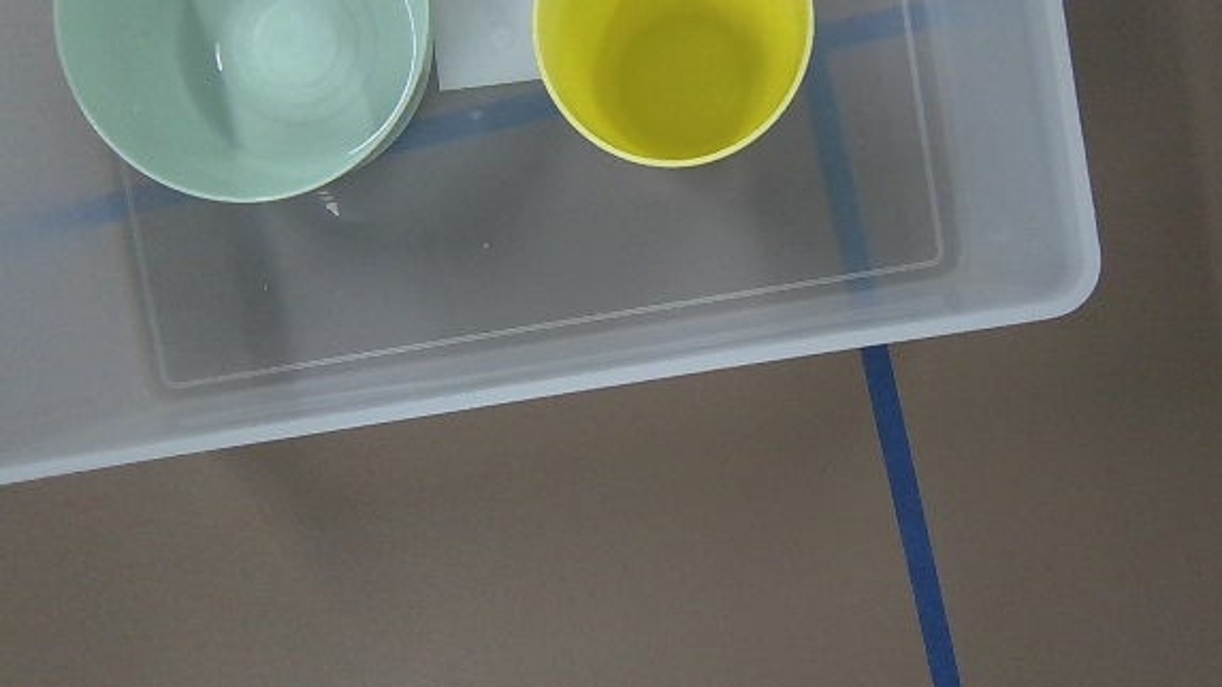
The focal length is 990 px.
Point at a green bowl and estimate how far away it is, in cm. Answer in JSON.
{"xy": [239, 13], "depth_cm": 35.2}
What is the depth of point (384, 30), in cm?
35.2
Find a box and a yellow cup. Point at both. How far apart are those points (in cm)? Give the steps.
Box: pixel (1024, 286), depth: about 28.2 cm
Yellow cup: pixel (674, 22), depth: about 34.5 cm
Offset in the image plane: about 13.8 cm
Depth offset = 34.5 - 28.2 = 6.3 cm
Straight-line distance = sqrt(offset in the image plane^2 + depth offset^2) = sqrt(13.8^2 + 6.3^2) = 15.2 cm
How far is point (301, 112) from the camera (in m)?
0.35
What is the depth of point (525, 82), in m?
0.35
